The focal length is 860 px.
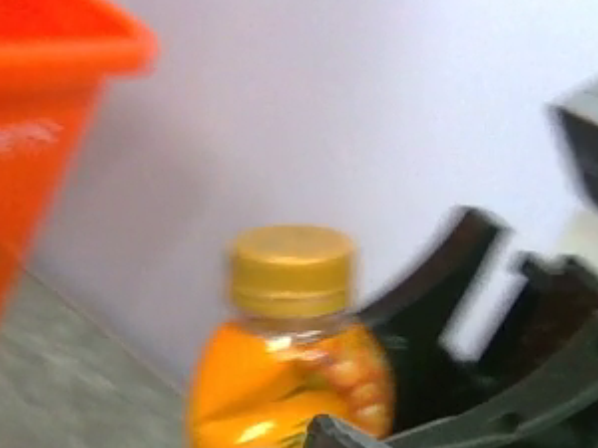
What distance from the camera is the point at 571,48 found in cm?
75.4

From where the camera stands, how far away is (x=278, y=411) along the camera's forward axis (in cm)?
26.6

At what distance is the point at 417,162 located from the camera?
0.816 meters

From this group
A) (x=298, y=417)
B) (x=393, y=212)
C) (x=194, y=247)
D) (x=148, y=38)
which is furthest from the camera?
(x=194, y=247)

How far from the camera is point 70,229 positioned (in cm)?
99.1

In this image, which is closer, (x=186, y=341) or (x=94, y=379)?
(x=94, y=379)

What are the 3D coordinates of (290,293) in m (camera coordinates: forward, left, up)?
(0.265, 0.004, -0.021)

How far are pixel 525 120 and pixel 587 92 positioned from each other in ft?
1.539

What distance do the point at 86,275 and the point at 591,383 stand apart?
0.799 meters

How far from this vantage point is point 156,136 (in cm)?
92.0

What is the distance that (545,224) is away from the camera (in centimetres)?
78.4

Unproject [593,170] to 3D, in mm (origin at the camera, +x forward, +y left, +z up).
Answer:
(310, -91, 16)

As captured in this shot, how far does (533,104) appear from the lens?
0.772m

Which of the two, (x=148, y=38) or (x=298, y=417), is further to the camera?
(x=148, y=38)

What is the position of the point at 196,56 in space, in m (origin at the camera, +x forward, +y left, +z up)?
(0.885, 0.106, 0.166)

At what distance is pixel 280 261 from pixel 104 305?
765mm

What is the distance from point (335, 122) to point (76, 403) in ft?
1.187

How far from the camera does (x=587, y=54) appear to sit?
2.467 ft

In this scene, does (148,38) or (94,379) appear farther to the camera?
(94,379)

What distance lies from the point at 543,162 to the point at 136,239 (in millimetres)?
418

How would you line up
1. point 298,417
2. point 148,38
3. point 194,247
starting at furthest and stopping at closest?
point 194,247 → point 148,38 → point 298,417

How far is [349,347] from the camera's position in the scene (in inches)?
10.75
